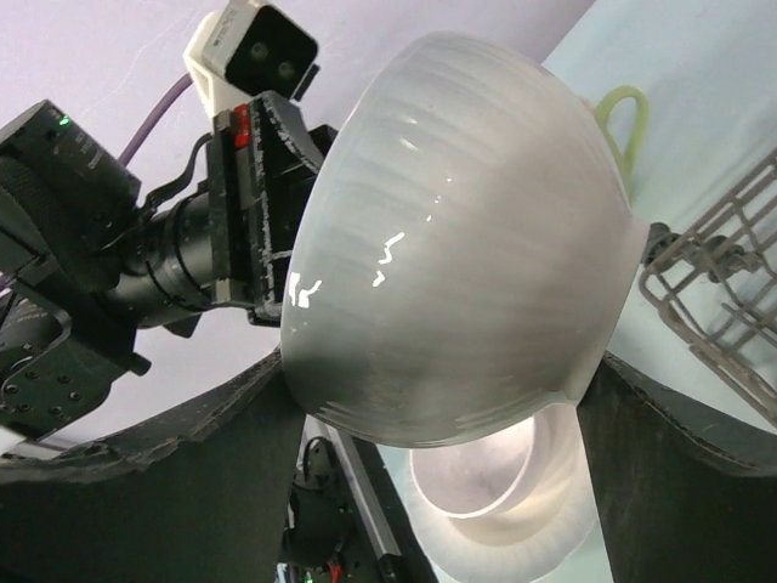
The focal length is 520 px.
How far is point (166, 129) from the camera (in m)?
0.549
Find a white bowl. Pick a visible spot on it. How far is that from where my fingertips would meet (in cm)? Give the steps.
Where the fingertips would meet: pixel (440, 355), depth ≈ 14.9 cm
White bowl: pixel (471, 237), depth ≈ 10.4 cm
Ahead = object depth − fingertip depth = 10.4 − 14.9 = -4.5 cm
Right of the fingertips ≈ 0.7 cm
Down from the fingertips ≈ -2.9 cm
Distance = √(ahead² + right² + down²) = √((-4.5)² + 0.7² + (-2.9)²) = 5.4 cm
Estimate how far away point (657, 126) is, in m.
0.477
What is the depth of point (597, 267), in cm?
11.6
